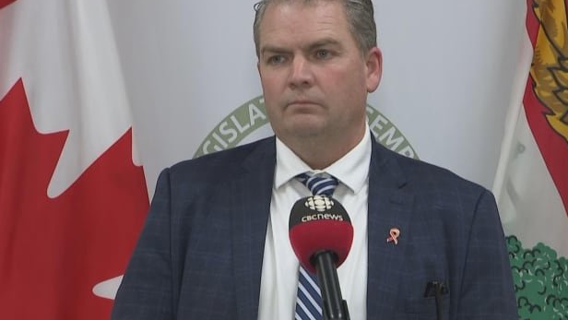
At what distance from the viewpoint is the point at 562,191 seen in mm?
5427

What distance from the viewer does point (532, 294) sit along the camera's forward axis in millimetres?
5454

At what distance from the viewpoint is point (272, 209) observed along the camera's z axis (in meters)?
4.38

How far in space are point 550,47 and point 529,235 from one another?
569 millimetres

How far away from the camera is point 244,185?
439cm

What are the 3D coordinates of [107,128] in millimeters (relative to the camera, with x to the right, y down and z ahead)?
(-509, -90, 5282)

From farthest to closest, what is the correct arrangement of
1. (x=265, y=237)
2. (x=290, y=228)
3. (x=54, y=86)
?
(x=54, y=86)
(x=265, y=237)
(x=290, y=228)

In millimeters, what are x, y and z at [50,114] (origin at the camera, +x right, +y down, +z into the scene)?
(-667, -129, 5228)

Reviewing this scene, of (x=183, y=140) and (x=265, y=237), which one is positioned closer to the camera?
(x=265, y=237)

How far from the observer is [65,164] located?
5.22m

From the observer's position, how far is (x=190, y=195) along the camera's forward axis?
4.32 m

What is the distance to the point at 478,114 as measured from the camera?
6013 millimetres

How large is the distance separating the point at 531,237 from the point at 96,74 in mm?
1388

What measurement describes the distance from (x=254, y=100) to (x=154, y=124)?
0.34m

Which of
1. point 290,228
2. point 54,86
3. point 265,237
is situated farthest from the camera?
point 54,86

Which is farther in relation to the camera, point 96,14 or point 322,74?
point 96,14

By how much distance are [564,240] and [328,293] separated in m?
2.92

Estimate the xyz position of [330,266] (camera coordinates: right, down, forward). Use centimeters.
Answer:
(7, 16, 278)

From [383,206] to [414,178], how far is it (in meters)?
0.25

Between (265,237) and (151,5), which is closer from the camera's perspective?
(265,237)

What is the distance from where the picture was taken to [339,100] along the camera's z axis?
14.0ft

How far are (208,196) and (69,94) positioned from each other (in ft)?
3.43

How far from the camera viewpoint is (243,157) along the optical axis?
4.60 meters
